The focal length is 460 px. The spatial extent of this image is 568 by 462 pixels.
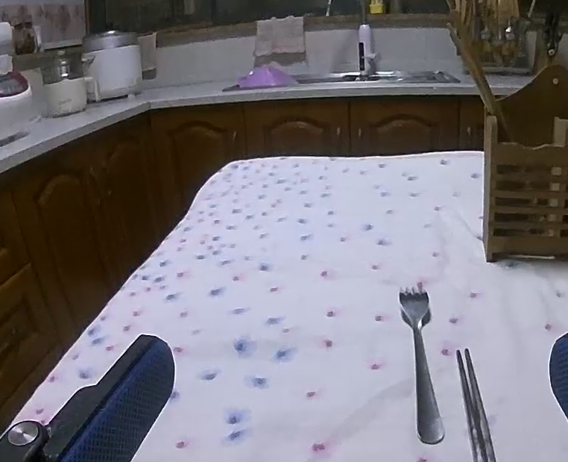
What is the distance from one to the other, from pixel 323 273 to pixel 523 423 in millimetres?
234

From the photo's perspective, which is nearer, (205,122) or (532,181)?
(532,181)

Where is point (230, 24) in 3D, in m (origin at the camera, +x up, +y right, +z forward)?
(0.943, -0.271, 1.974)

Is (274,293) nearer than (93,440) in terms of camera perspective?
No

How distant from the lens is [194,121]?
5.093ft

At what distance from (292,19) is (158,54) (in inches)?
26.79

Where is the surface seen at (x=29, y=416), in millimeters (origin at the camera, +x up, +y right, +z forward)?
(-130, -183, 270)

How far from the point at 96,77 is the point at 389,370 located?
5.730 ft

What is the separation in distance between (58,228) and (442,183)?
976 mm

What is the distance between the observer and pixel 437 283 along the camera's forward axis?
15.20 inches

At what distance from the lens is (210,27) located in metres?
1.98

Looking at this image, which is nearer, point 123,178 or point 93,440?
point 93,440

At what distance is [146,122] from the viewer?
1.57 meters

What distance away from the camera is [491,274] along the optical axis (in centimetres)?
38.7

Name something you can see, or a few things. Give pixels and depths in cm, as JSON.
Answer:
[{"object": "fork", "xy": [421, 365], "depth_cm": 29.3}]

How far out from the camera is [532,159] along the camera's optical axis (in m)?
0.36

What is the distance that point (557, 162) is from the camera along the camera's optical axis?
35.6 cm

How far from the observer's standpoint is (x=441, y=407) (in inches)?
10.03
